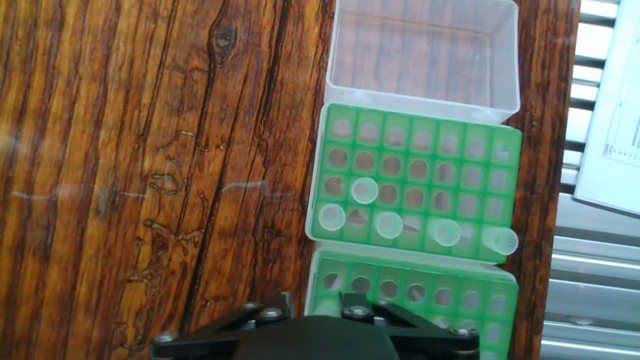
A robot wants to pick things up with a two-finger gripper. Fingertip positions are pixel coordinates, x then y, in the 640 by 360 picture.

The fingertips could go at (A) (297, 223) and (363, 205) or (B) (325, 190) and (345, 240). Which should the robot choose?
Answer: B

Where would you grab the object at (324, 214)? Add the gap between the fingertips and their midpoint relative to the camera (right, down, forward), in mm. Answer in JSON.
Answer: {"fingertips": [[318, 174], [346, 258]], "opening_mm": 52, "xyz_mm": [5, 24, 265]}

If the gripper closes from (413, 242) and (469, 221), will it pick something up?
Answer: Yes

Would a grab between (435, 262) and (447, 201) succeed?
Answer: Yes

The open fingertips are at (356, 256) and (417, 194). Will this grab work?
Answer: Yes

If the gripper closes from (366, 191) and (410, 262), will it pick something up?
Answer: No

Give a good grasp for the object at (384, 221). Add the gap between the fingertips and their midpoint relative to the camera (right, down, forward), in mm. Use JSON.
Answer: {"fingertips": [[360, 230], [411, 218]], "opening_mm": 32, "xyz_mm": [37, 29, 266]}

